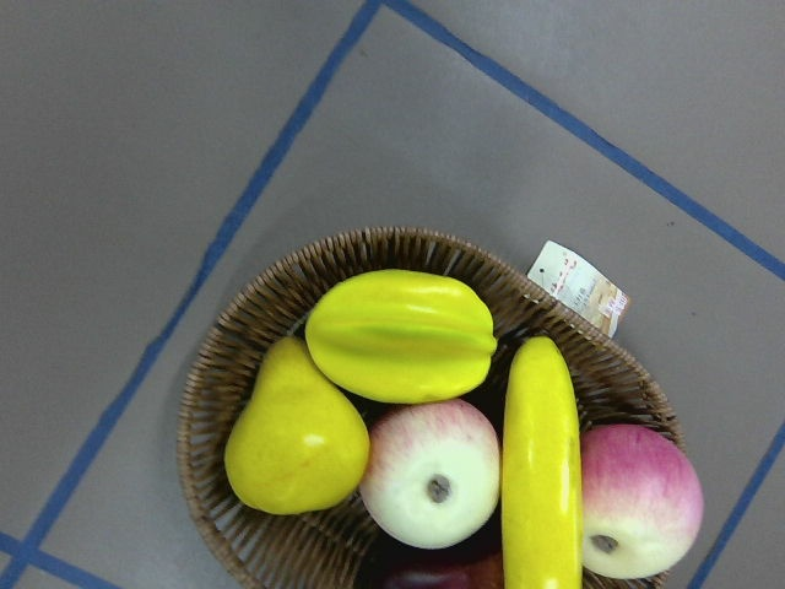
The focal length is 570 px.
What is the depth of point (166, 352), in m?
0.338
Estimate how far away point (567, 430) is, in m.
0.288
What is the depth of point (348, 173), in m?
0.348
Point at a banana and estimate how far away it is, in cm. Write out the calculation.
Position in the image: (541, 448)
Opposite edges: (502, 462), (579, 462)
Apparent size = 579 - 502 = 77 px
Actual size: about 3.9 cm
Depth = focal length * actual size / apparent size = 570 * 3.9 / 77 = 28.9 cm
